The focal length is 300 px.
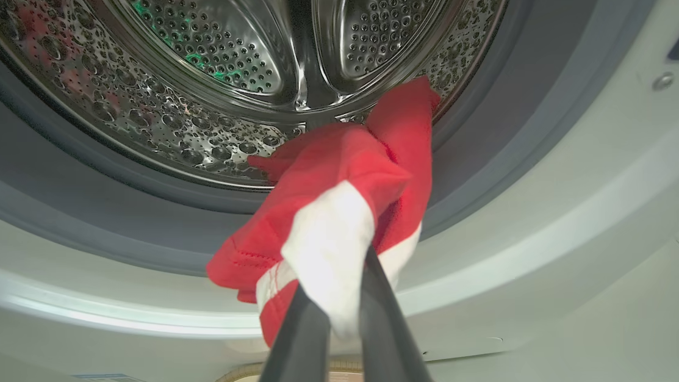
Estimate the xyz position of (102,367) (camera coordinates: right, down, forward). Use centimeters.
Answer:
(-23.9, 17.9, 29.6)

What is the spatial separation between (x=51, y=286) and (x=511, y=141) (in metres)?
0.296

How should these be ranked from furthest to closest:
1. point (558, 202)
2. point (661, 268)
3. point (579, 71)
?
point (661, 268), point (558, 202), point (579, 71)

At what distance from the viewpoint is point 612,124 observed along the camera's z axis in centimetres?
13.8

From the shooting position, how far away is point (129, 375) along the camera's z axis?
1.072 feet

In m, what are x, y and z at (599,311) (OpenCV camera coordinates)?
(0.423, 0.196, 0.471)

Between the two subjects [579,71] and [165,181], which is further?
[165,181]

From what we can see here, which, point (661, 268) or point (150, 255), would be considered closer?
point (150, 255)

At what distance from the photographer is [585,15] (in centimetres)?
10.1

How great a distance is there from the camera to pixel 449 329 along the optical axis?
0.309 m

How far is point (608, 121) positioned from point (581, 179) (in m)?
0.041

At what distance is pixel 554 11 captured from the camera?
11.1 centimetres

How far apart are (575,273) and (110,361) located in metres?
0.420

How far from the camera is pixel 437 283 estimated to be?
242 millimetres

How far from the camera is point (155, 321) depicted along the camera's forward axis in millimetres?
231

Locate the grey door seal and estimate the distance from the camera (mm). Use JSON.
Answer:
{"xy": [41, 168], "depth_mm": 150}

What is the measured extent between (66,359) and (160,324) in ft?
0.423

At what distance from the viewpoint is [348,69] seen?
429mm
